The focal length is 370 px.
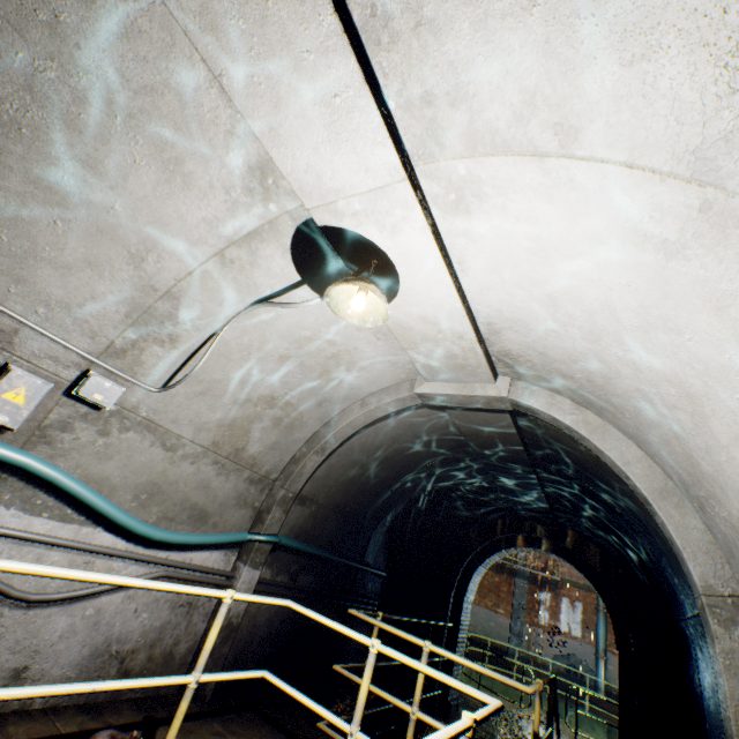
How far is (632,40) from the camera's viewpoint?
1149 mm

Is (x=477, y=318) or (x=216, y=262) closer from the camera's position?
(x=216, y=262)

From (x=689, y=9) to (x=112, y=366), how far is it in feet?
12.4

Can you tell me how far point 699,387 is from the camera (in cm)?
188

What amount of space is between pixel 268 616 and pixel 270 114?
5466mm

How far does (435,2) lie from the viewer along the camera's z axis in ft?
4.97

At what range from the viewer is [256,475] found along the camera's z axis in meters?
4.51

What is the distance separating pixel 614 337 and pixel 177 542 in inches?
162

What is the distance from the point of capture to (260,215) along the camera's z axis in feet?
9.36

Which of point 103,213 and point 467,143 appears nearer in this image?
point 467,143

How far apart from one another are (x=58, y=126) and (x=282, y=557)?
4.92 meters

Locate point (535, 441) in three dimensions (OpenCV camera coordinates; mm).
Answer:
(2314, 1008, 5160)

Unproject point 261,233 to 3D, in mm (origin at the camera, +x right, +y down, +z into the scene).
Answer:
(-869, -1092, 2973)

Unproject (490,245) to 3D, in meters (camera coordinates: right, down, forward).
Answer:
(0.81, -0.84, 2.49)

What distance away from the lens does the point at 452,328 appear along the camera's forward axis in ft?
11.0

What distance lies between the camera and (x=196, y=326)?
3379 mm

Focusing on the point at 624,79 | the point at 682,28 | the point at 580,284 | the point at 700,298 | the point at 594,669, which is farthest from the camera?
the point at 594,669

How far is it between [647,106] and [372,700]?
723 cm

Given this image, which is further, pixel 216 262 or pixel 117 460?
pixel 117 460

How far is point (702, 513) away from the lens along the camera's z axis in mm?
2592

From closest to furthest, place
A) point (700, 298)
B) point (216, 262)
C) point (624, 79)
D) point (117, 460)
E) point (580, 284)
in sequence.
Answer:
1. point (624, 79)
2. point (700, 298)
3. point (580, 284)
4. point (216, 262)
5. point (117, 460)

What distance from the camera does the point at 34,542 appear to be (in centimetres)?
279

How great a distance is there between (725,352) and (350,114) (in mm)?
2130
